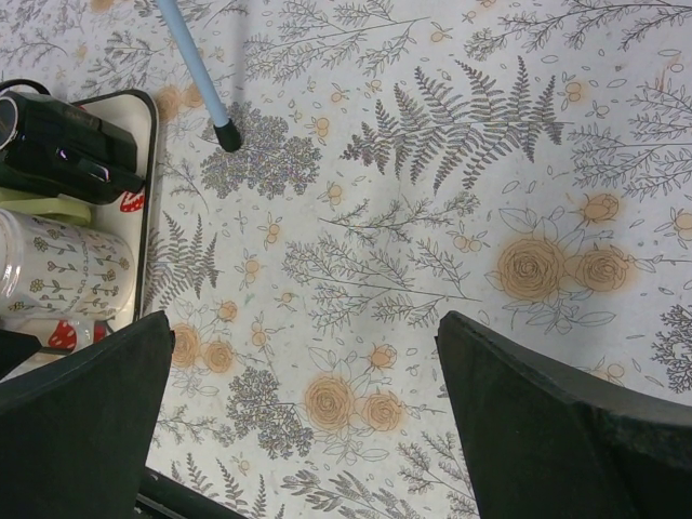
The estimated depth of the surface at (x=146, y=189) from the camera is 42.4 centimeters.
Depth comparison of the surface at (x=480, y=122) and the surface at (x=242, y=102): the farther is the surface at (x=242, y=102).
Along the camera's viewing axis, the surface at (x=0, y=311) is 33.0 centimeters out.
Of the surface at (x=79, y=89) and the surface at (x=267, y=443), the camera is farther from the surface at (x=79, y=89).
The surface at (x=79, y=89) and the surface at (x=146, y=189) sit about 18.5 centimeters from each other.
